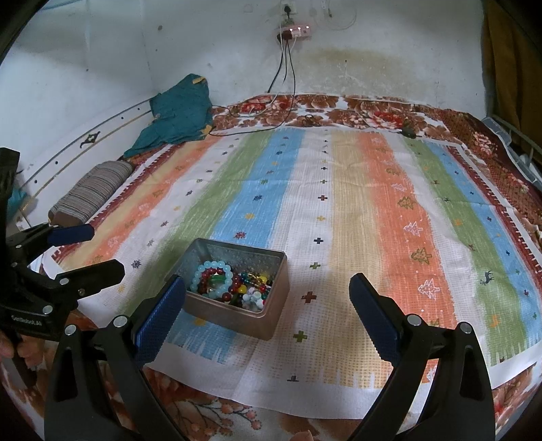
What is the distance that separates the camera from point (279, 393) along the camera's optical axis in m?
0.16

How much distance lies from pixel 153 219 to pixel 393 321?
1.678 ft

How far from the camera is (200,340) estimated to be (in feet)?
0.75

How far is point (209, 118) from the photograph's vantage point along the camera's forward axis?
0.98 m

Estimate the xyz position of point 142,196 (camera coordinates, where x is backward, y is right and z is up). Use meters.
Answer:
(-0.554, -0.394, 0.075)

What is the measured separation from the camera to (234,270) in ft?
1.03

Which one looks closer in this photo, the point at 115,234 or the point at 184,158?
the point at 115,234

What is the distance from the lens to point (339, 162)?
536 mm

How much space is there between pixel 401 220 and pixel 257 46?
3.585 feet

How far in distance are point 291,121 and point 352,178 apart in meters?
0.53

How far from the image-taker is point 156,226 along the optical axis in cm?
42.6

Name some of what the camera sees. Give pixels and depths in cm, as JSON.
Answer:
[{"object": "bed", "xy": [356, 210], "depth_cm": 38.9}]

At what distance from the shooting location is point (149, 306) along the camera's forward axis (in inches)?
3.00

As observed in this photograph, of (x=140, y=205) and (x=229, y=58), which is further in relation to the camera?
(x=229, y=58)

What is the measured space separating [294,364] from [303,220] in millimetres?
258

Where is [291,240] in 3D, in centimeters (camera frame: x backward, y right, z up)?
(-35.7, 3.5, -3.5)

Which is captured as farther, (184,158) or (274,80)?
(274,80)

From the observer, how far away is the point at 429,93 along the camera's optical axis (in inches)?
28.15
